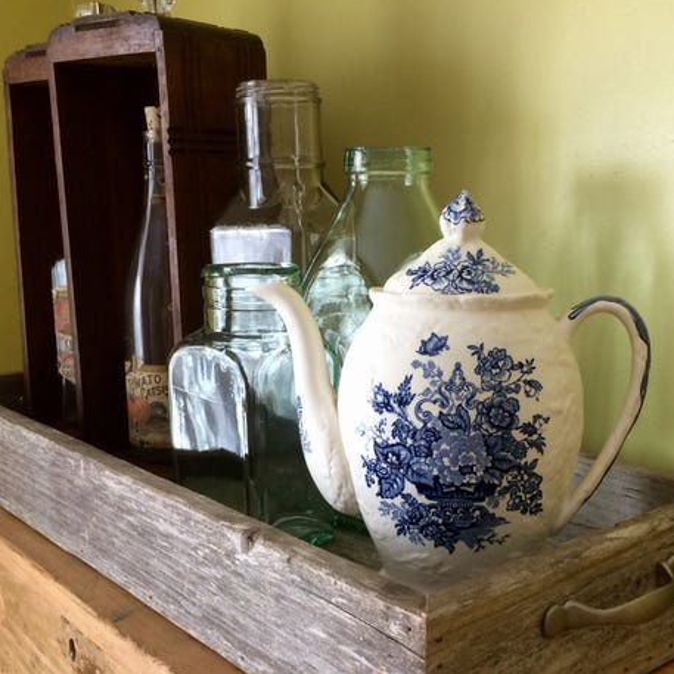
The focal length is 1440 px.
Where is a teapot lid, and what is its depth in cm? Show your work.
Pixel: (460, 261)
Endpoints: (384, 283), (530, 278)
Size in pixels = √((530 - 384)² + (283 - 278)²) = 146 px
Physical size ≈ 8.9 cm
Distance from the camera = focal length × physical size / size in pixels = 1440 × 8.9 / 146 = 87.8 cm
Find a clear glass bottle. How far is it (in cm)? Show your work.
Pixel: (151, 310)
Endpoints: (148, 457), (154, 106)
Size in pixels = √((154 - 148)² + (457 - 106)²) = 351 px
Physical size ≈ 30.0 cm
Distance from the camera = focal length × physical size / size in pixels = 1440 × 30.0 / 351 = 123.1 cm
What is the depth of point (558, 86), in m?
1.065
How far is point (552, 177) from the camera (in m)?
1.083
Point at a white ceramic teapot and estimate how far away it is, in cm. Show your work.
Pixel: (454, 407)
Endpoints: (434, 584), (478, 210)
Size in pixels = √((478 - 434)² + (584 - 210)²) = 377 px
Physical size ≈ 22.6 cm
Distance from the camera = focal length × physical size / size in pixels = 1440 × 22.6 / 377 = 86.3 cm
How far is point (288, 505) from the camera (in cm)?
106.0
